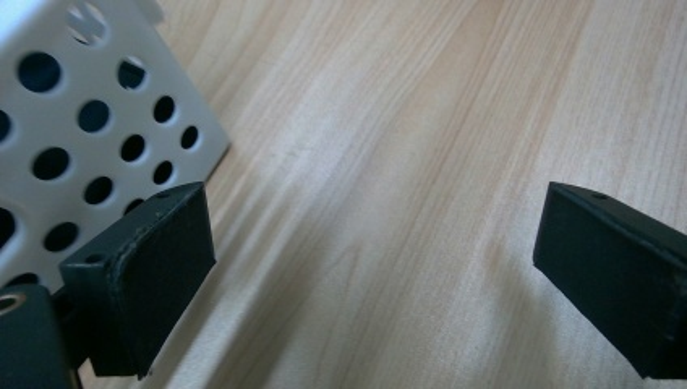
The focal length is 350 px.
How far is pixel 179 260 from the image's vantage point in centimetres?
7.4

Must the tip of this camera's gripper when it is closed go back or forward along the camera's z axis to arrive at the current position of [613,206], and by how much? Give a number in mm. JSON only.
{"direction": "back", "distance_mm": 39}

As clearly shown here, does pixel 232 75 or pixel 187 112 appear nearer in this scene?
pixel 187 112

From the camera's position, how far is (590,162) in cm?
11.9

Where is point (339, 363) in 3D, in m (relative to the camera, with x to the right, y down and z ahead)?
(-0.001, 0.051, 0.105)

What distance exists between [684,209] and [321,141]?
0.121 meters

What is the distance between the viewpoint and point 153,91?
10.1 centimetres

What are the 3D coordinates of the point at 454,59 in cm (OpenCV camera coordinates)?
(4.7, -5.6, 14.7)

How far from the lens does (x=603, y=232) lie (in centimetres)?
7.0

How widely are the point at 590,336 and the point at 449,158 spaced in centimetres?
6.8

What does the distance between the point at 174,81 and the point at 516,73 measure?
0.126 metres

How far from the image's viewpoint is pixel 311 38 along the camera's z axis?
166 mm

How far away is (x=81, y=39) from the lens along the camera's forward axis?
0.082 meters

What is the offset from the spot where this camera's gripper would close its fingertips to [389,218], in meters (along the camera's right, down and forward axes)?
(0.006, 0.002, 0.009)

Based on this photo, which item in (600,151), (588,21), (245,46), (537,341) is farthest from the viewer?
(245,46)

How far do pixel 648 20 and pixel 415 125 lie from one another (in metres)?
0.104

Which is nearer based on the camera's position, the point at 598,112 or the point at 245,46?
the point at 598,112

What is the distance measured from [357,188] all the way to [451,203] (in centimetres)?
3.3

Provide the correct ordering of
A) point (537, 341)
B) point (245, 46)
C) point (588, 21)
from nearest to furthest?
1. point (537, 341)
2. point (588, 21)
3. point (245, 46)

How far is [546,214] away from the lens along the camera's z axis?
0.085 m

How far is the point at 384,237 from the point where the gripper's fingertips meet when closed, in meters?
0.011

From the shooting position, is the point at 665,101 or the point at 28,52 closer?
the point at 28,52

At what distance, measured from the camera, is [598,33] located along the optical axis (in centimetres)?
14.1

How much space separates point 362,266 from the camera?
11.6cm

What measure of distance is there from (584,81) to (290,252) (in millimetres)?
127

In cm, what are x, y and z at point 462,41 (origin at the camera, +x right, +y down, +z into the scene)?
(5.2, -6.5, 15.0)

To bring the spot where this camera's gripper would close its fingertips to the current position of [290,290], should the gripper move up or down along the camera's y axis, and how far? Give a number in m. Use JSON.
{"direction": "down", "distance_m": 0.026}
